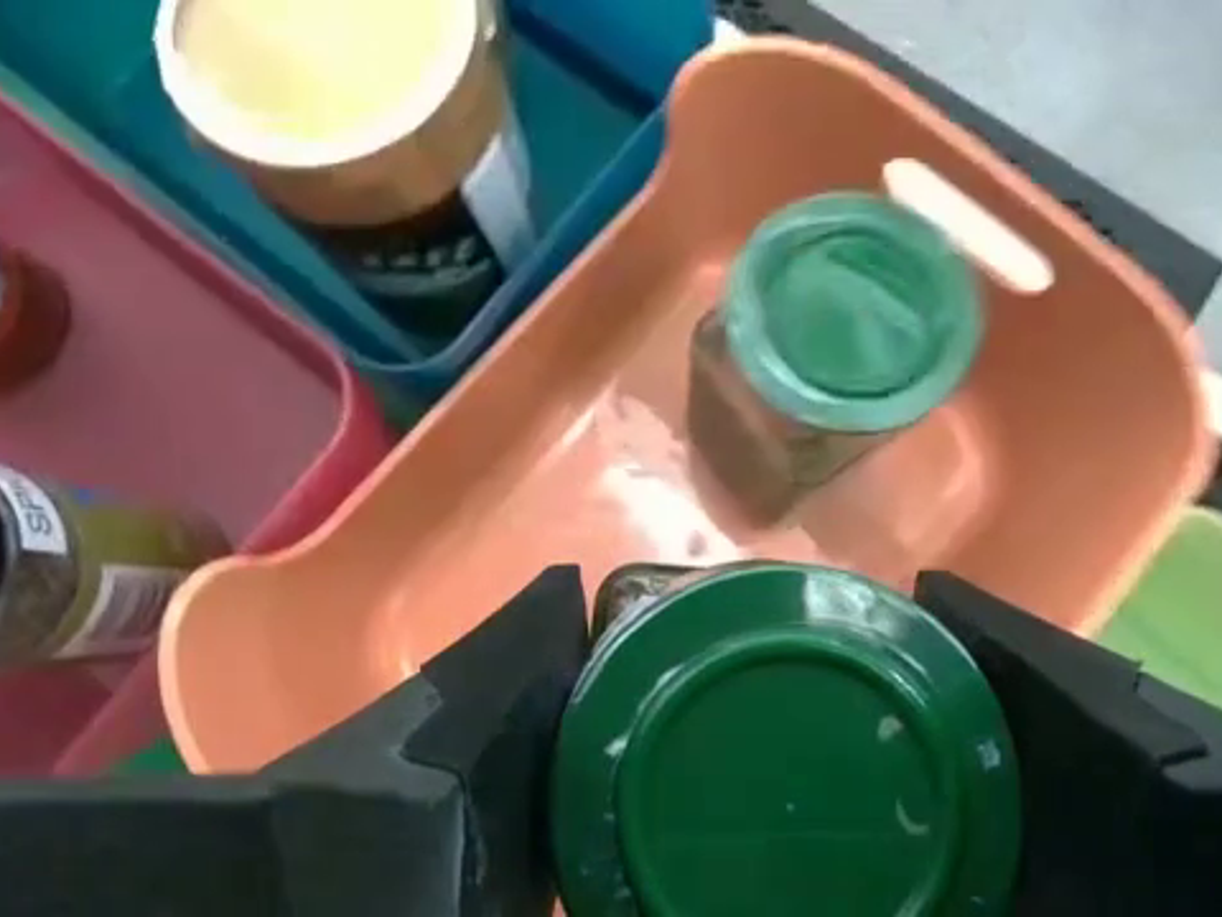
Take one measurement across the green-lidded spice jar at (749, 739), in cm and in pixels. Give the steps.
Physical span ≈ 4.1 cm
Edges: (558, 739), (1009, 739)
Span in the image = 1009 - 558 = 451 px
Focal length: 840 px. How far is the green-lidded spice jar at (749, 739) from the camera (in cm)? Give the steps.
Depth = focal length × physical span / span in the image = 840 × 4.1 / 451 = 7.6 cm
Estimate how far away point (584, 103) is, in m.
0.267
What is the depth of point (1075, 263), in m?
0.182
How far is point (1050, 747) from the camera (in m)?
0.075
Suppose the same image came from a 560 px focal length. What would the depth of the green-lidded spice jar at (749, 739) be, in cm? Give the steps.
Depth = focal length × physical span / span in the image = 560 × 4.1 / 451 = 5.1 cm
